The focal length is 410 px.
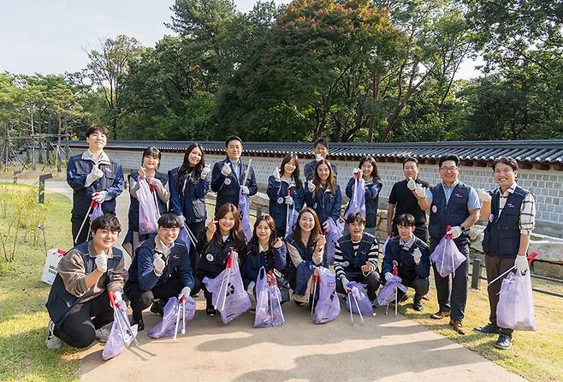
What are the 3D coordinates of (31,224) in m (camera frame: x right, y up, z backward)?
(-4.49, -0.61, -7.28)

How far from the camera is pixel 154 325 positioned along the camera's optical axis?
4023 millimetres

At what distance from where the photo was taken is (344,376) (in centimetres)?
321

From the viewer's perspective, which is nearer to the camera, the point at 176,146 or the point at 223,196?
the point at 223,196

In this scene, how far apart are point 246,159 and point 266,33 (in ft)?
31.2

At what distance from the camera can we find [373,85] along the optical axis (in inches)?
993

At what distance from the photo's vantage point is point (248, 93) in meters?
22.2

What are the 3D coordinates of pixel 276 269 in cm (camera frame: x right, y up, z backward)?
(-5, -86, -447)

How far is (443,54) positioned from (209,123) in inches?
596

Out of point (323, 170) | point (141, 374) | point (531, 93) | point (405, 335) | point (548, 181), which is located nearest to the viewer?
point (141, 374)

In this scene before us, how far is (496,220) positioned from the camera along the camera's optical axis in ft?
12.8

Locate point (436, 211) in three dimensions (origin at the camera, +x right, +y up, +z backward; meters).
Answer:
(1.68, -0.22, -4.39)

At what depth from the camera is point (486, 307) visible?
493 cm

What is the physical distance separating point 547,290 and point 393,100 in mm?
18841

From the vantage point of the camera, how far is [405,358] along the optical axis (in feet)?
11.6

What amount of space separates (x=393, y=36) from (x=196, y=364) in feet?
68.2

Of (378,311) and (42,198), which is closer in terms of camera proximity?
(378,311)

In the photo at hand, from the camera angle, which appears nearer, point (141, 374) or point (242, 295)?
point (141, 374)

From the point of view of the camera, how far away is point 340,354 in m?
3.57

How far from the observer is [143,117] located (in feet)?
108

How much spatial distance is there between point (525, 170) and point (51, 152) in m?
30.5

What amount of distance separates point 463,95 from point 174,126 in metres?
19.4

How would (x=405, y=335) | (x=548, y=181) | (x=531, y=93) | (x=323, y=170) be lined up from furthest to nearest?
(x=531, y=93), (x=548, y=181), (x=323, y=170), (x=405, y=335)
